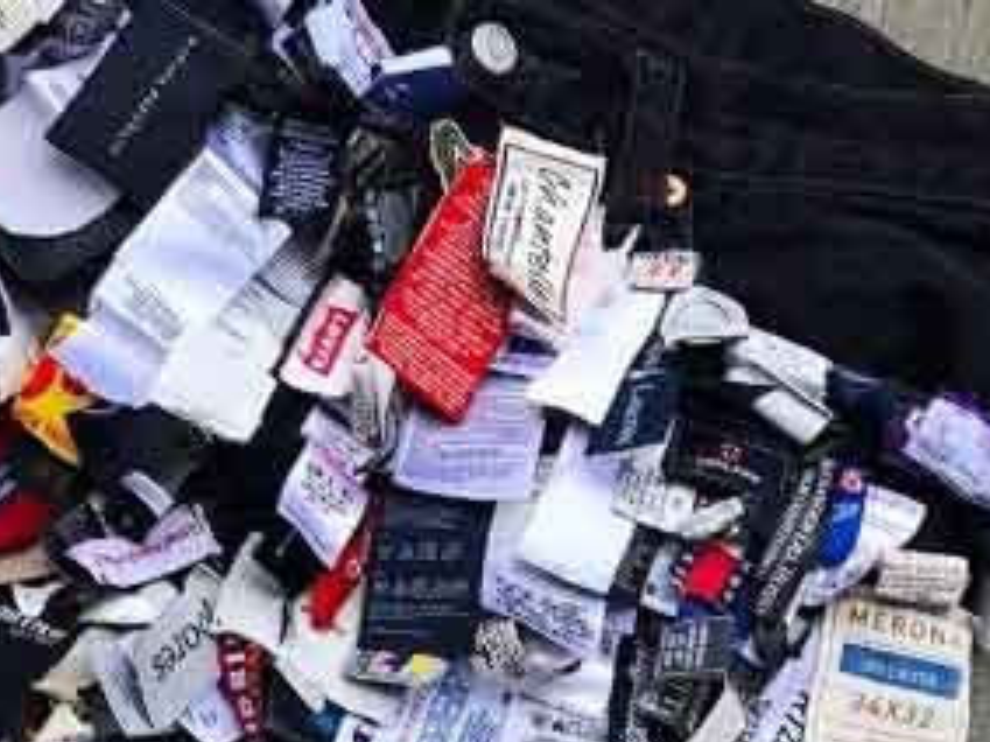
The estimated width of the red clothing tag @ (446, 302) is 3 centimeters.
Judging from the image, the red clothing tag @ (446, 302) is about 7 centimeters long.
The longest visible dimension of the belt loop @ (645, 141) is 5 centimeters.
